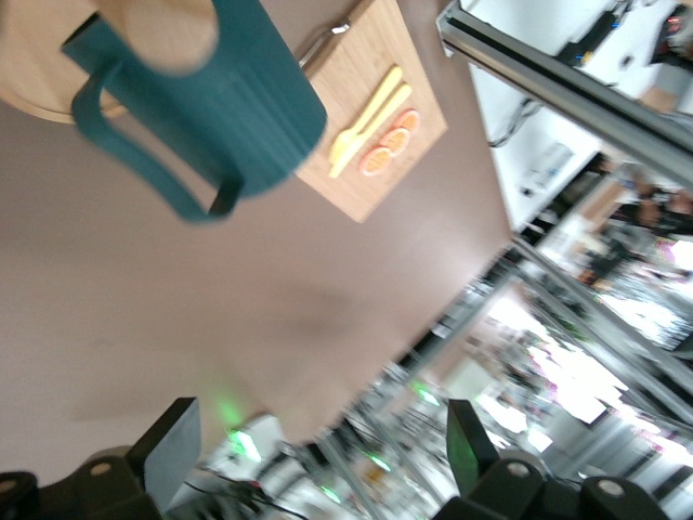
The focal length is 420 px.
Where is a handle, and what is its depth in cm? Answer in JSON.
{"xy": [393, 78], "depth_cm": 57.6}
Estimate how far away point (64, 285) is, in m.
0.49
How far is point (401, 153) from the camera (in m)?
0.73
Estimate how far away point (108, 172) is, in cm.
42.9
